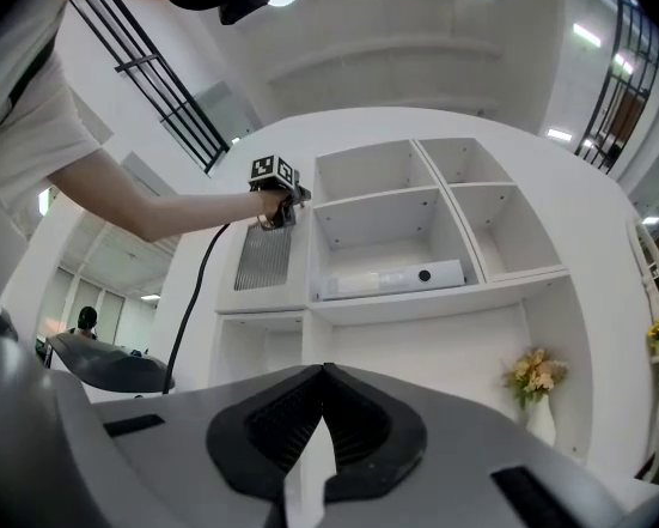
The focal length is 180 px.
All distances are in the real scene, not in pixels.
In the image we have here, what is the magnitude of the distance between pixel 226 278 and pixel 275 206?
0.919ft

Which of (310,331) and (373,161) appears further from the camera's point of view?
(373,161)

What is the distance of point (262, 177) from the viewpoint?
1.155 feet

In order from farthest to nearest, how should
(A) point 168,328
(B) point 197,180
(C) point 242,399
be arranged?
(B) point 197,180
(A) point 168,328
(C) point 242,399

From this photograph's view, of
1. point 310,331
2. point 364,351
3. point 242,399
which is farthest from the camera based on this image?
point 364,351

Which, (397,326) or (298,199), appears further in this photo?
(397,326)

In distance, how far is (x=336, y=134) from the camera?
4.250 feet

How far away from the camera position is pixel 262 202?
1.202ft

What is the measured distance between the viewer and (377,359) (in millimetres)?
508

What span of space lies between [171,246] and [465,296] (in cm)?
314.7

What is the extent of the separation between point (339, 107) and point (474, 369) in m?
5.23

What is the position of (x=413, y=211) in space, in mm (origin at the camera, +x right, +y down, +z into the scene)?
(275, -175, 561)

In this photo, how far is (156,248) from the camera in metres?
2.13

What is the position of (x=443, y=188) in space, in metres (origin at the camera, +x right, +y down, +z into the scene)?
(0.333, -0.225, 0.470)

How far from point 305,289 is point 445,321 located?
45.3cm

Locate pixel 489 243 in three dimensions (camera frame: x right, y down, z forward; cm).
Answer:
(63.0, -8.9, 58.4)

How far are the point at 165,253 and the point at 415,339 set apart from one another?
10.989 ft

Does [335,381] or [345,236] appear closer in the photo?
[335,381]

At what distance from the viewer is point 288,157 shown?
1.30 m

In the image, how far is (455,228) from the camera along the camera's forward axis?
0.42 meters

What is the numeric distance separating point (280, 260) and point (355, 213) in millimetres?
282

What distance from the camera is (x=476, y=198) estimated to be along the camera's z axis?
485 mm

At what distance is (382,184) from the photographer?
823 mm
